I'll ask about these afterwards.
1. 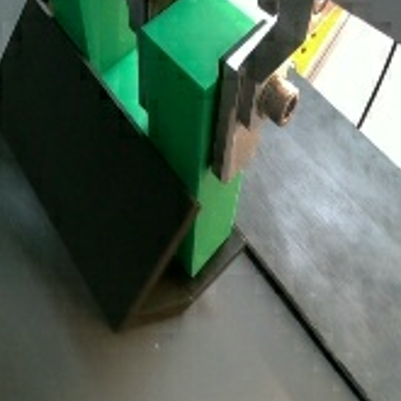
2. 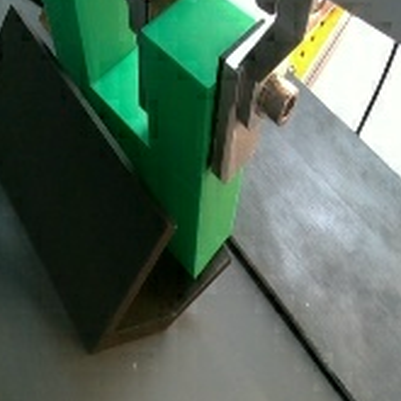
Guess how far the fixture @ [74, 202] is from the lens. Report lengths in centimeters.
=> Maybe 14.7 cm.
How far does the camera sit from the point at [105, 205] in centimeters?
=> Roughly 14.0 cm.
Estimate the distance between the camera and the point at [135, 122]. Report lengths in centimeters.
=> About 16.8 cm from the camera.
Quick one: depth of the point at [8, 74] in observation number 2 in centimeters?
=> I'd estimate 17.0 cm.
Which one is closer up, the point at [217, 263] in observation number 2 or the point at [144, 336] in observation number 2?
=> The point at [144, 336] in observation number 2, I think.
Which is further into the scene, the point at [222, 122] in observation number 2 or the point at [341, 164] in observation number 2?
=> I'd go with the point at [341, 164] in observation number 2.
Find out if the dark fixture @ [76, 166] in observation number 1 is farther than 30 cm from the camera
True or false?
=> false
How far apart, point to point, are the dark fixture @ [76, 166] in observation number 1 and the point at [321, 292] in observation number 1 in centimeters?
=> ~26.2 cm
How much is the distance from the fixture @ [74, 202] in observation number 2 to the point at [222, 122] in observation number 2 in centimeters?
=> 6.5 cm or so.
